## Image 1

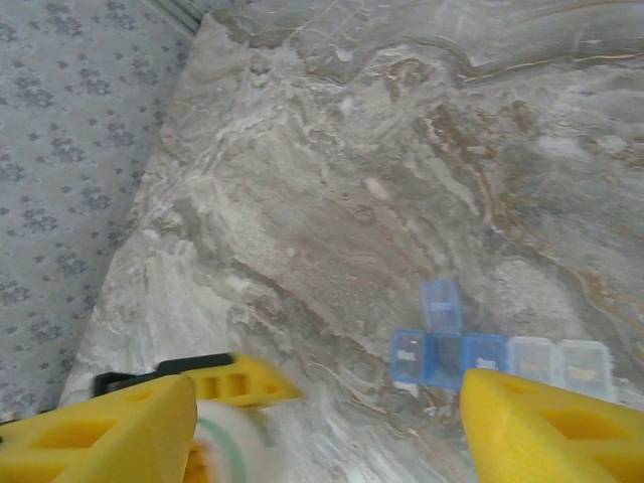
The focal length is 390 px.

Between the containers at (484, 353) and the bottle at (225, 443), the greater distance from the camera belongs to the containers.
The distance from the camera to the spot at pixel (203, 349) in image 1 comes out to 46.2 centimeters.
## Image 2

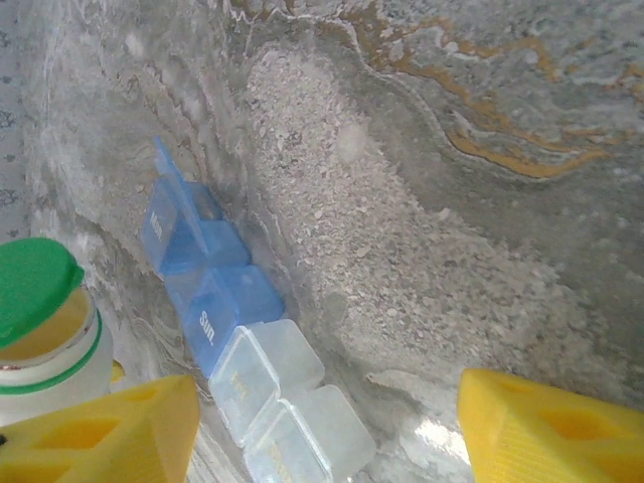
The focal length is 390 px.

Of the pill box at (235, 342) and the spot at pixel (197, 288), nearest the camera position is the pill box at (235, 342).
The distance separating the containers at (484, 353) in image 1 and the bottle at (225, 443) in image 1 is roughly 19.9 centimeters.
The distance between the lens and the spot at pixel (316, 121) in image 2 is 13.4 centimeters.
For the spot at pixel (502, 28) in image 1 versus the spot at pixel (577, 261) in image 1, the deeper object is the spot at pixel (502, 28) in image 1.
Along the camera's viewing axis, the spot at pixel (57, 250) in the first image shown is 62.7 centimeters out.
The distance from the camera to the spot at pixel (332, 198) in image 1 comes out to 41.0 centimeters.
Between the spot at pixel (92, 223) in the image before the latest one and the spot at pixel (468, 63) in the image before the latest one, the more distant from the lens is the spot at pixel (92, 223) in the image before the latest one.
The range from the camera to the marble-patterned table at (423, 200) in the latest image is 10.7 centimeters.
